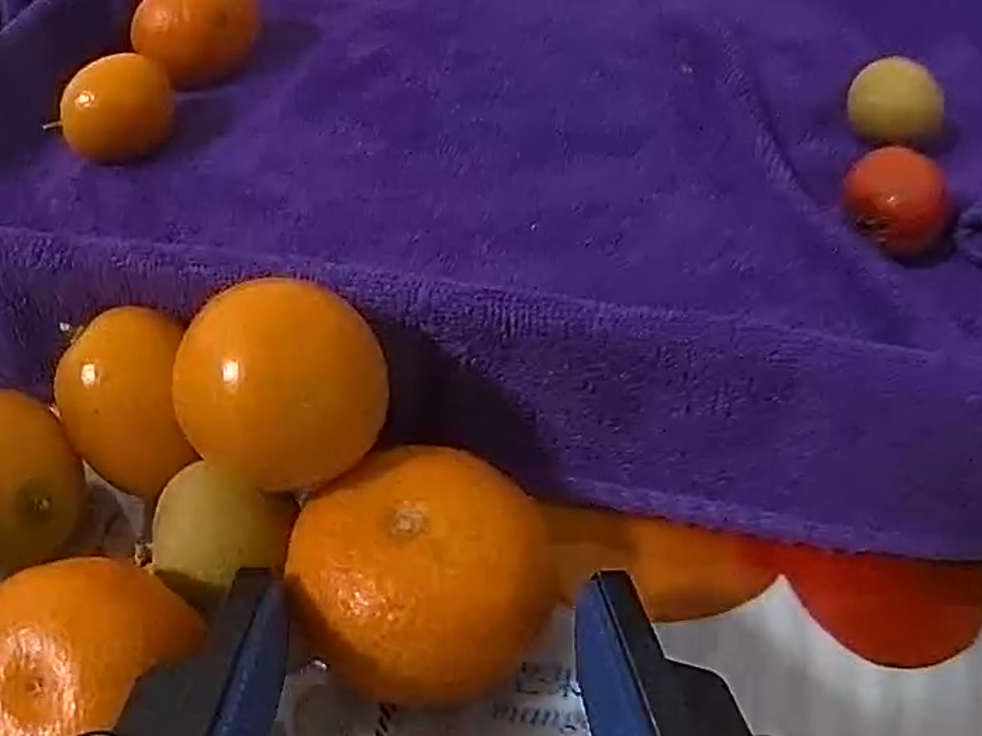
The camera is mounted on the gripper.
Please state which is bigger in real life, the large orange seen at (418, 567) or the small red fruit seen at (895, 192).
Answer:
the large orange
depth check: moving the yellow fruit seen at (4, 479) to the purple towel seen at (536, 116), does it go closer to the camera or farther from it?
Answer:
farther
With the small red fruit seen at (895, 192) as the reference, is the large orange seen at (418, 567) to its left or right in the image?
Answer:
left
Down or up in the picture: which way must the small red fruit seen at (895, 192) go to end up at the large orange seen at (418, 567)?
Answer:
down
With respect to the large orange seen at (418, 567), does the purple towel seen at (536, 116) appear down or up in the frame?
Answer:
up
